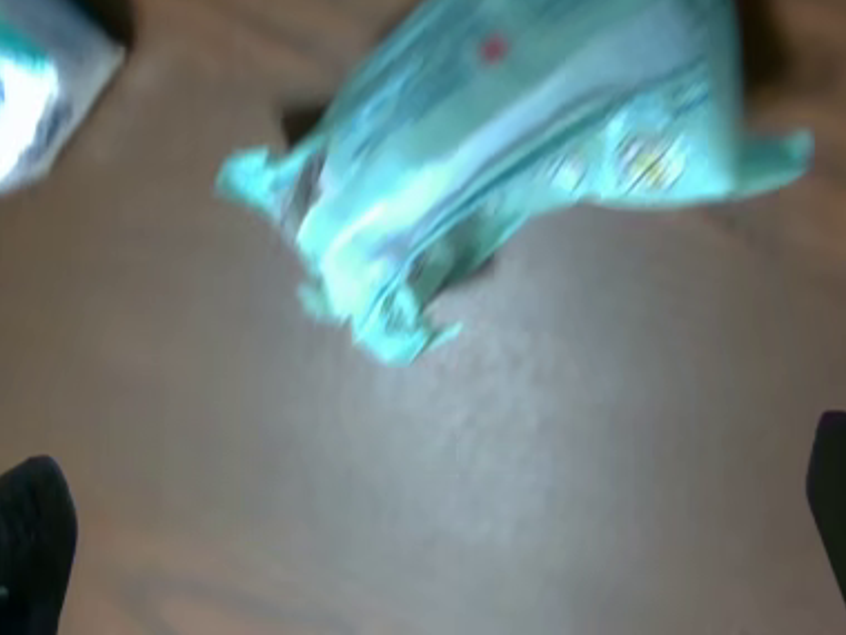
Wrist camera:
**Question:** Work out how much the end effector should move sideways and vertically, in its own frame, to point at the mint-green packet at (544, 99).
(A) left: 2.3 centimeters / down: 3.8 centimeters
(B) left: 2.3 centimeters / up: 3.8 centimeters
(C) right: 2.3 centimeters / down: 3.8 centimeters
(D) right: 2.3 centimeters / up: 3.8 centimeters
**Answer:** D

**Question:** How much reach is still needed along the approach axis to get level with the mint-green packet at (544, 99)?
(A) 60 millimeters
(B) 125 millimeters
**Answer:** A

